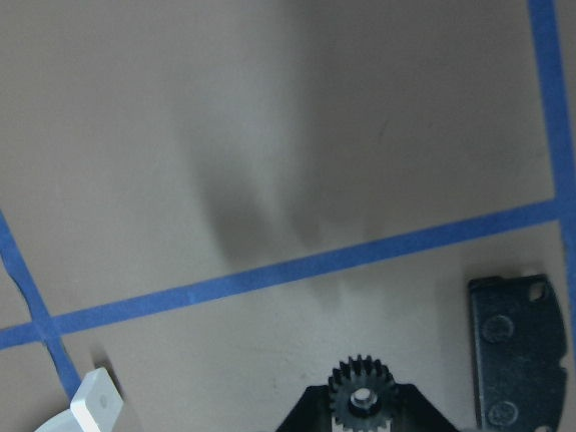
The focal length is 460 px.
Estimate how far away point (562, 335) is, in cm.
20.7
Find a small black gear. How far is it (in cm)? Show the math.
Location: (364, 390)
Edge pixels: (329, 396), (396, 391)
Size in the image = sqrt((396 - 329)^2 + (396 - 391)^2) = 67 px
Real size ≈ 2.1 cm
Depth = focal length * real size / size in the image = 460 * 2.1 / 67 = 14.4 cm
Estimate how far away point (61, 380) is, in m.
0.224
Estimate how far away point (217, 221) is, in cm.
20.1
